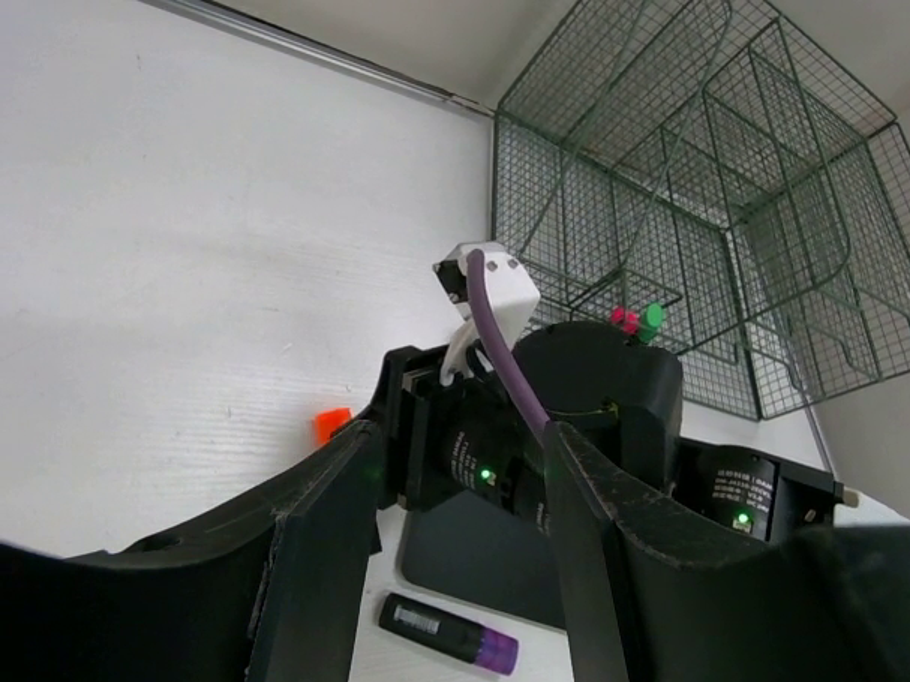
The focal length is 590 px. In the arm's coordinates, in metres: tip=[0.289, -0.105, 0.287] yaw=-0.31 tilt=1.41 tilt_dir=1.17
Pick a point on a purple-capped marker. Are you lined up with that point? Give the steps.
Purple-capped marker: pixel (450, 633)
Going straight down, the gripper lands at: (245, 581)
Error right in the image ~ 0.136 m
Error up in the image ~ -0.025 m
Image right, in the arm's axes = (cos(yaw), sin(yaw)) = (cos(-0.31), sin(-0.31)) = (0.952, -0.305)
Image up, in the arm's axes = (-sin(yaw), cos(yaw)) = (0.305, 0.952)
Move = error right * image right + error up * image up = 0.136 * (0.952, -0.305) + (-0.025) * (0.305, 0.952) = (0.122, -0.065) m
Target = tip + move = (0.289, -0.105) + (0.122, -0.065) = (0.411, -0.170) m
Length of the move = sqrt(0.122**2 + (-0.065)**2) = 0.138 m
Lined up (within 0.02 m)? 0.138 >= 0.02, so no
